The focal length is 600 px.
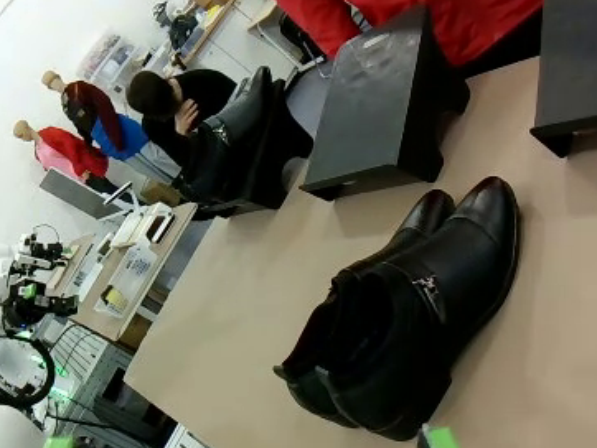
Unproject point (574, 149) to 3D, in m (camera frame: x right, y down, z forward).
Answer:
(0.272, -0.078, 0.545)

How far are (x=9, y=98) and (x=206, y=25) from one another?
5.527 feet

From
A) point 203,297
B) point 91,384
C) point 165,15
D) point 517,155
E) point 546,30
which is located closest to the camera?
point 546,30

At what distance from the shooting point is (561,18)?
1.720 ft

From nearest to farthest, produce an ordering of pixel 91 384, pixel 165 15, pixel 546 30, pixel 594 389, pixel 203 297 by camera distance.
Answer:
pixel 594 389 → pixel 546 30 → pixel 203 297 → pixel 91 384 → pixel 165 15

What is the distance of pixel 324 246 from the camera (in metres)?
0.847

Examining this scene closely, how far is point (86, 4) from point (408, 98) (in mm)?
4682

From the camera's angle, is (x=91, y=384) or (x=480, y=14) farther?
(x=91, y=384)

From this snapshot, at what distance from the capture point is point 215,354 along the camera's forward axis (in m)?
0.910

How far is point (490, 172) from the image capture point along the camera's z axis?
63.8 cm

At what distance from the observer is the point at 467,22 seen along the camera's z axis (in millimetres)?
874

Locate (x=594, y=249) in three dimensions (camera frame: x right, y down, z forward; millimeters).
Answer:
(249, 16, 460)

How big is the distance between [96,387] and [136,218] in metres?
0.787

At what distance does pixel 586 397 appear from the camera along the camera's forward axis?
1.264ft

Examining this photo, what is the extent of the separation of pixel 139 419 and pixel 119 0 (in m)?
3.907

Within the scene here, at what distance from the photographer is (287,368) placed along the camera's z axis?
0.542 metres

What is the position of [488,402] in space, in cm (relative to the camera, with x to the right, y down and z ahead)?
(15.8, 14.1, 45.6)

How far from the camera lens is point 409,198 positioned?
0.742 metres

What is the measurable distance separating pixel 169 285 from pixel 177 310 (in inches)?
36.30

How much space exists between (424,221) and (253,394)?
0.323m

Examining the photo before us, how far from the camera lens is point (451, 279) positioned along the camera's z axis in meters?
0.504

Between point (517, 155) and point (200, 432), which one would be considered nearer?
point (517, 155)
